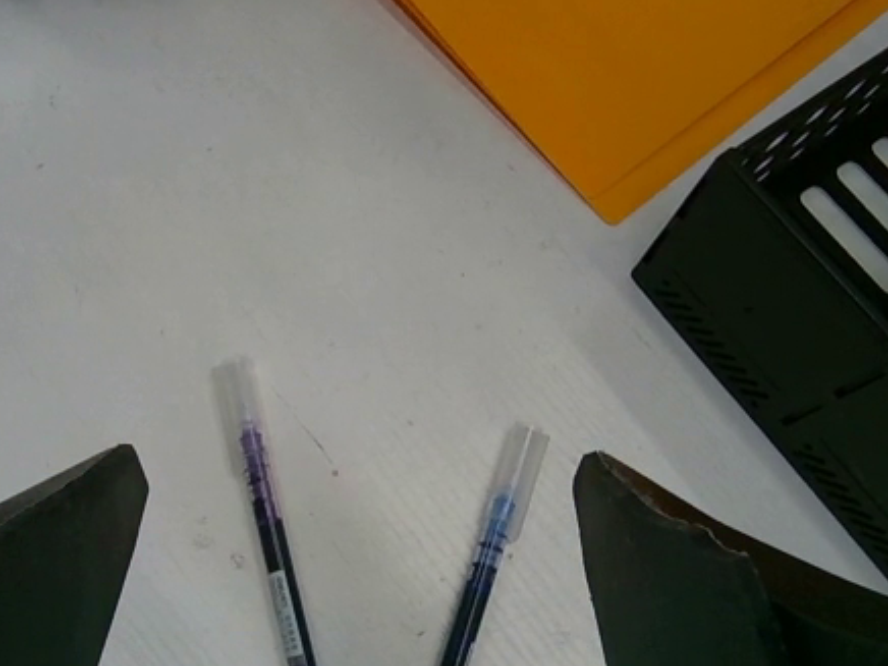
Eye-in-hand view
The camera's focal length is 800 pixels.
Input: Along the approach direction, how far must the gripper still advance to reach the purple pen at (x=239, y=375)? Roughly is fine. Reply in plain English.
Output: Something like 119 millimetres.
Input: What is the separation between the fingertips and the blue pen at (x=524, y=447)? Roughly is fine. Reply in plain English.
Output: It measures 173 millimetres.
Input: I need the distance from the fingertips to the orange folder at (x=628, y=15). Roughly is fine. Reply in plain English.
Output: 320 millimetres from the fingertips.
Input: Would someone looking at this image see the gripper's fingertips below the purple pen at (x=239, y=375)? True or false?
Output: True.
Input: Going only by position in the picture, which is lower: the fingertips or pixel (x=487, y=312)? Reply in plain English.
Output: In the picture, the fingertips appear lower than pixel (x=487, y=312).
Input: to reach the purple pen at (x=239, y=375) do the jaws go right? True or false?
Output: False.
